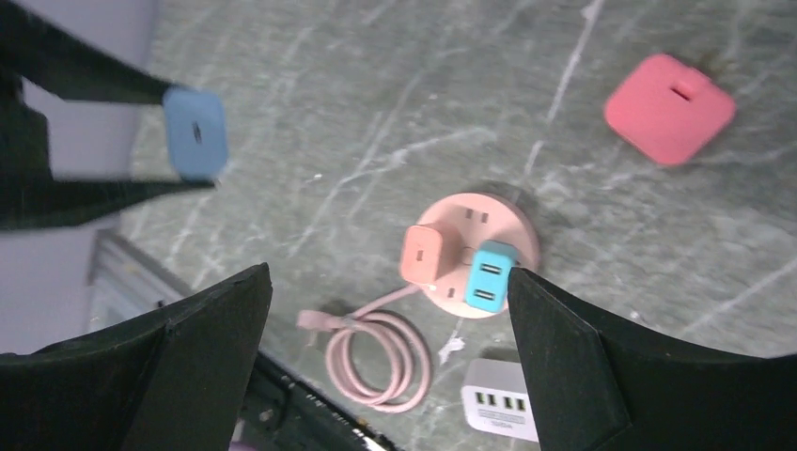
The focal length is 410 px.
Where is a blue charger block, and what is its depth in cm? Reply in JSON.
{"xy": [192, 107], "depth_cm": 20.2}
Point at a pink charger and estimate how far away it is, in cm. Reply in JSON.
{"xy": [668, 110], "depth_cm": 26.8}
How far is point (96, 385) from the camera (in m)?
0.065
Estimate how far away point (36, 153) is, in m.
0.195
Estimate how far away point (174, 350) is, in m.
0.087
